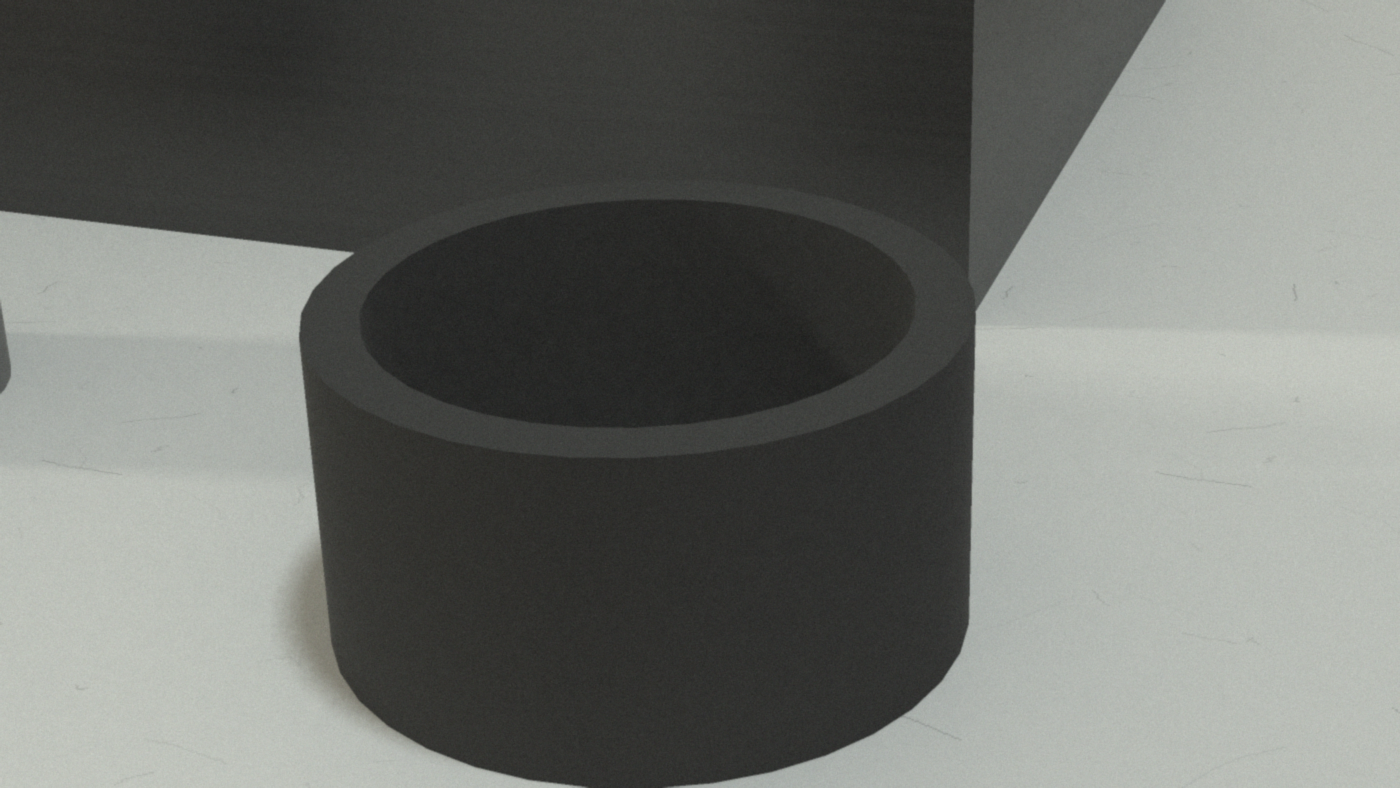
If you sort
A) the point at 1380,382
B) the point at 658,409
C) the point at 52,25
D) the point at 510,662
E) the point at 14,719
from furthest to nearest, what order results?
the point at 52,25
the point at 1380,382
the point at 658,409
the point at 14,719
the point at 510,662

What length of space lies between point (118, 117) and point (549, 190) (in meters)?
0.144

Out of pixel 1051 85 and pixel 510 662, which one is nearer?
pixel 510 662

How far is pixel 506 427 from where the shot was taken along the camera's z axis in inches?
12.38

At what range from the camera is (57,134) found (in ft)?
1.648

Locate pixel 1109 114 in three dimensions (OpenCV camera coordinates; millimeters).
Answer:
(88, -60, 548)

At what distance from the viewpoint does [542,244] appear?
381 millimetres

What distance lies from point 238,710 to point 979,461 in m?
0.127

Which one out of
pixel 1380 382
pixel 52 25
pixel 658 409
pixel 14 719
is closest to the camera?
pixel 14 719

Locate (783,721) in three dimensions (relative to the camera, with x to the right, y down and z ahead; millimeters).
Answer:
(11, 42, 327)

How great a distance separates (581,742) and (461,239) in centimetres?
8.5

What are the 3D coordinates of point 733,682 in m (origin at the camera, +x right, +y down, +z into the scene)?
(0.004, 0.037, 0.322)

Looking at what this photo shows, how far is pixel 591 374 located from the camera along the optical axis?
39.3cm

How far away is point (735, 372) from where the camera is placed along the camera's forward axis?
0.392m

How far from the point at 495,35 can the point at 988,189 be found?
93 millimetres

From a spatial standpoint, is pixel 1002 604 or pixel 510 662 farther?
pixel 1002 604

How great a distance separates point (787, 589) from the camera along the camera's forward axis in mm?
319

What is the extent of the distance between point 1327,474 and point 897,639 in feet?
0.324

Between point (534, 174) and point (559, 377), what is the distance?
0.286 ft

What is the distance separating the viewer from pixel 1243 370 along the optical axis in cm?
43.3

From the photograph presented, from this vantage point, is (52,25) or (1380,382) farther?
(52,25)

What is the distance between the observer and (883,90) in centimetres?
43.9

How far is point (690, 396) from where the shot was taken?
39.6 cm
